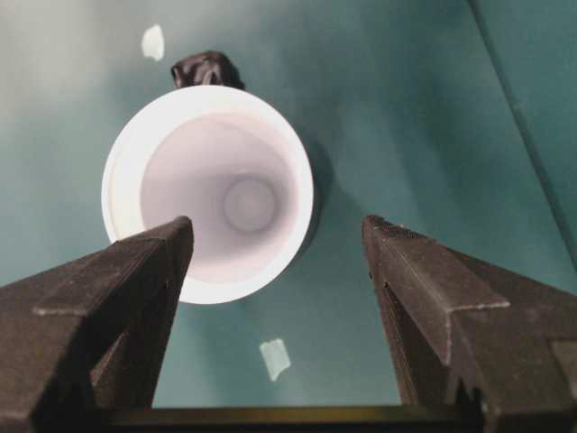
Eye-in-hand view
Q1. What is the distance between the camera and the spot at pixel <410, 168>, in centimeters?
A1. 27.8 centimeters

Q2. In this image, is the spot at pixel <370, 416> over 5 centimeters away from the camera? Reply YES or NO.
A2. YES

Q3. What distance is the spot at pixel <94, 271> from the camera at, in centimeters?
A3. 10.4 centimeters

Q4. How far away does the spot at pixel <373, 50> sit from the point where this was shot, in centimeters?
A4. 28.2 centimeters

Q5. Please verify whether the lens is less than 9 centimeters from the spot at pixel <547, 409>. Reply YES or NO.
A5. YES

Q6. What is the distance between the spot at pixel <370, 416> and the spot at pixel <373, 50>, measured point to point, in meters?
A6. 0.236 meters

